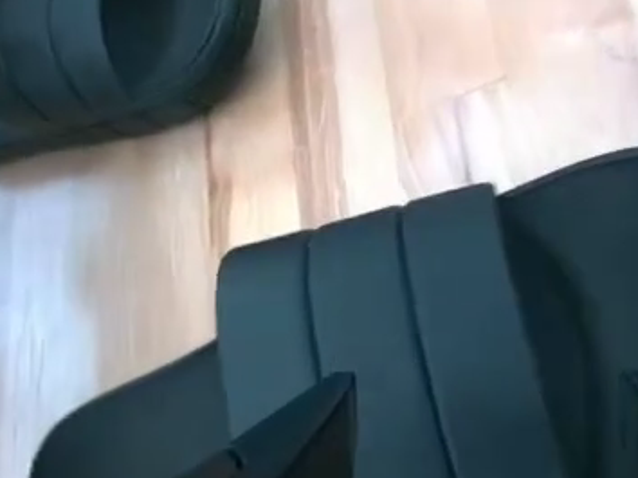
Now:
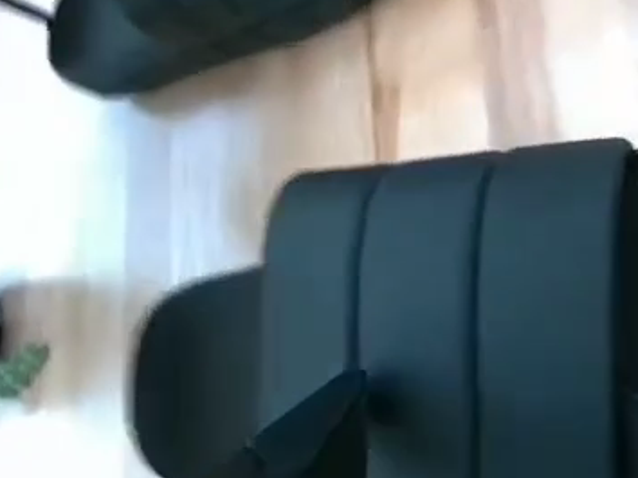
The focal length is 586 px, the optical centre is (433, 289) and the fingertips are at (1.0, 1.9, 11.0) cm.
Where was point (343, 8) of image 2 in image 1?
[185, 114]
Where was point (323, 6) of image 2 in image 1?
[167, 111]
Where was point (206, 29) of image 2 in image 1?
[55, 120]
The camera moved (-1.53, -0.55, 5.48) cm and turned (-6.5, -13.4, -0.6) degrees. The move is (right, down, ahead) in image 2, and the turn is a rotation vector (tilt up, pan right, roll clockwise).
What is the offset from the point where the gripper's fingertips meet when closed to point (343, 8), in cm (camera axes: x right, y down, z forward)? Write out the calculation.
Same point in image 1: (185, 114)
Lens distortion: small
Corrected for the turn = (185, 114) rotated by (6.5, 13.4, 0.6) degrees = (330, 51)
Shift in y = 51 - 8 = 43 px
Pixels from centre = 51 - 289 = -238 px
Depth = (focal length * move down - pixels from centre * move ahead) / shift = (586 * (-0.55) - (-238) * 5.48) / 43 = (-322.3 - (-1304.24)) / 43 = 981.94 / 43 = 22.8 cm
Right of the camera = (x - centre x) * depth / focal length = (343 - 433) * 22.8 / 586 = -3.5 cm
Down from the camera = (y - centre y) * depth / focal length = (8 - 289) * 22.8 / 586 = -10.9 cm
From the fingertips = (right, down, depth) - fingertips = (-3.5, -10.9, 22.8) - (1.0, 1.9, 11.0) = (-4.5, -12.8, 11.8) cm
Between the fingers? no
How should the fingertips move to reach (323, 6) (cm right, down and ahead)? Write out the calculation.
Same point in image 1: (167, 111)
Lens distortion: small
Corrected for the turn = (167, 111) rotated by (6.5, 13.4, 0.6) degrees = (314, 50)
Shift in y = 50 - 6 = 44 px
Pixels from centre = 50 - 289 = -239 px
Depth = (focal length * move down - pixels from centre * move ahead) / shift = (586 * (-0.55) - (-239) * 5.48) / 44 = (-322.3 - (-1309.72)) / 44 = 987.42 / 44 = 22.4 cm
Right of the camera = (x - centre x) * depth / focal length = (323 - 433) * 22.4 / 586 = -4.2 cm
Down from the camera = (y - centre y) * depth / focal length = (6 - 289) * 22.4 / 586 = -10.8 cm
From the fingertips = (right, down, depth) - fingertips = (-4.2, -10.8, 22.4) - (1.0, 1.9, 11.0) = (-5.2, -12.7, 11.4) cm
Between the fingers? no
